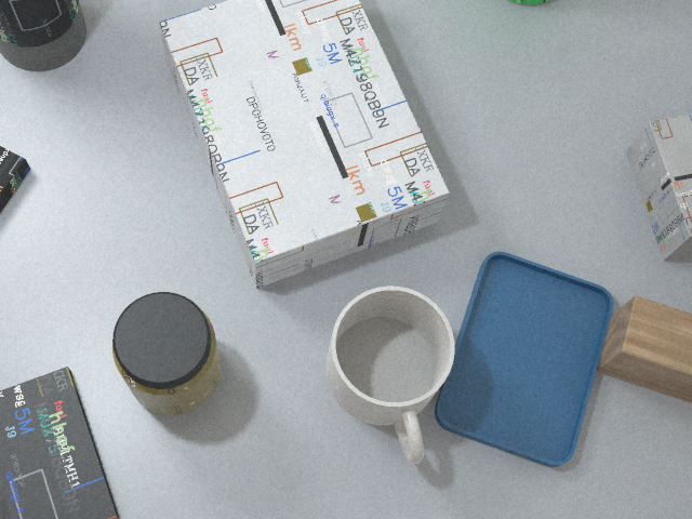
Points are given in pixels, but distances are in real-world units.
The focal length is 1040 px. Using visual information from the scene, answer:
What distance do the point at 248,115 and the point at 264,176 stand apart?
0.052m

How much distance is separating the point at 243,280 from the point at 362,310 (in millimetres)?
103

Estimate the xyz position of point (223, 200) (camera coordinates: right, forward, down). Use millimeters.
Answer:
(-97, 822, -47)

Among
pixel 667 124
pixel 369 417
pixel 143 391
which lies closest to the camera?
pixel 143 391

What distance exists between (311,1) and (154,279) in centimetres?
25.4

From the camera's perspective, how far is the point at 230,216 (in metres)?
0.810

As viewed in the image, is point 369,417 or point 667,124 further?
point 667,124

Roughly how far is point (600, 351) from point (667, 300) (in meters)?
0.079

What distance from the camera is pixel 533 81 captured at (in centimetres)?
89.4

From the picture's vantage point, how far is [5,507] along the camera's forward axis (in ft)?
2.414

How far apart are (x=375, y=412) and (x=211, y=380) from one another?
12.0 centimetres

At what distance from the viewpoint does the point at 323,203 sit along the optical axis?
0.775 m

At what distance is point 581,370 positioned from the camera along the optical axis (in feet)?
2.661

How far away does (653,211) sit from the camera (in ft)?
2.777

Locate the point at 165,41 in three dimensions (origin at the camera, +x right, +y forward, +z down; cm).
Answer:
(-14.1, 81.5, -17.1)

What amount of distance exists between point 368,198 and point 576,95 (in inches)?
9.23

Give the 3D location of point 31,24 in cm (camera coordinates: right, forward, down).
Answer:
(-24.1, 79.7, -18.0)

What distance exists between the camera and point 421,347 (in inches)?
31.77

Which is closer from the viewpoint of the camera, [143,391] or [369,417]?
[143,391]

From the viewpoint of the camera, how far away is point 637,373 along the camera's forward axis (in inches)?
30.94

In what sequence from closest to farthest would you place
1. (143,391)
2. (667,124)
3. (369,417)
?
(143,391) < (369,417) < (667,124)

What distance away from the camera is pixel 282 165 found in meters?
0.782
